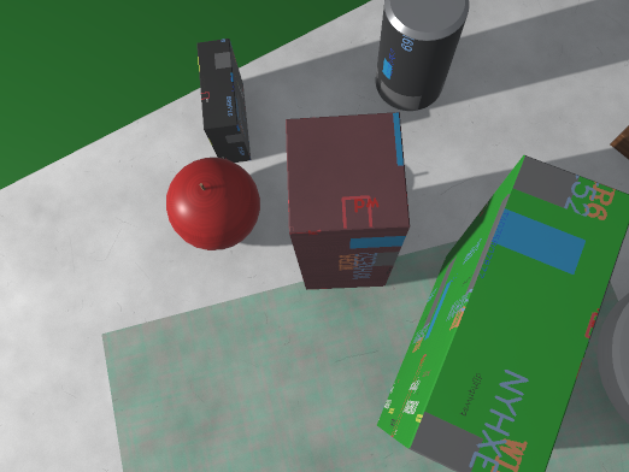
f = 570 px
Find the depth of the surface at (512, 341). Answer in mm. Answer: 274 millimeters
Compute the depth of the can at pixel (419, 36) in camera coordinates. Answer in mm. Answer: 443 millimeters
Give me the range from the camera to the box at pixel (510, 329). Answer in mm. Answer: 276 millimeters
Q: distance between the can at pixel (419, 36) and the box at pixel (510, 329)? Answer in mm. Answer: 260 millimeters
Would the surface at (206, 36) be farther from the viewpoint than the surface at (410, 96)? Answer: yes
